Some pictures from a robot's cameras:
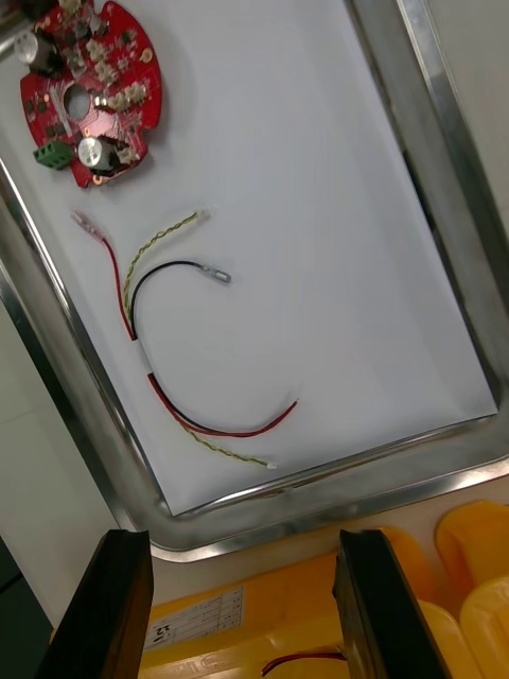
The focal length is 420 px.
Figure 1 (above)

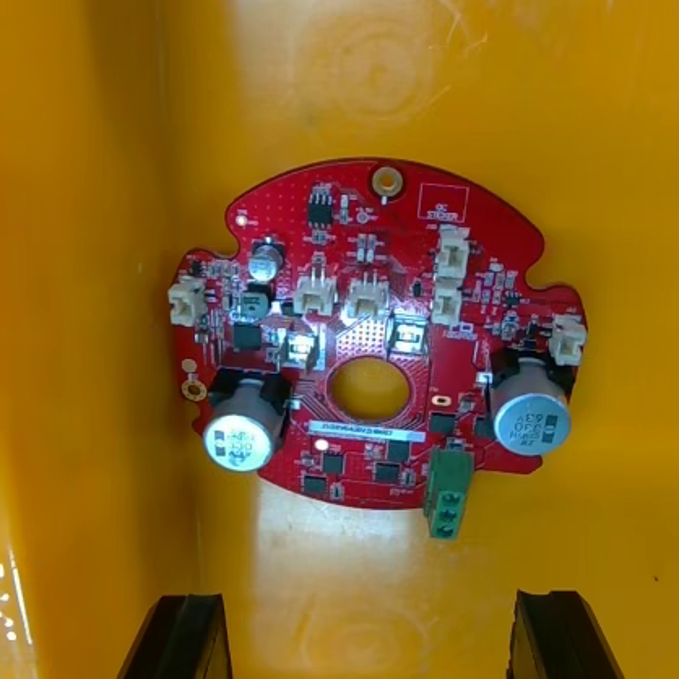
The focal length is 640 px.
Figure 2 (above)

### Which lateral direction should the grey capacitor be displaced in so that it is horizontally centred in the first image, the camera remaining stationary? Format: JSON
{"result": "right"}

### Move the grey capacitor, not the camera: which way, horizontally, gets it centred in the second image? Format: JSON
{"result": "left"}

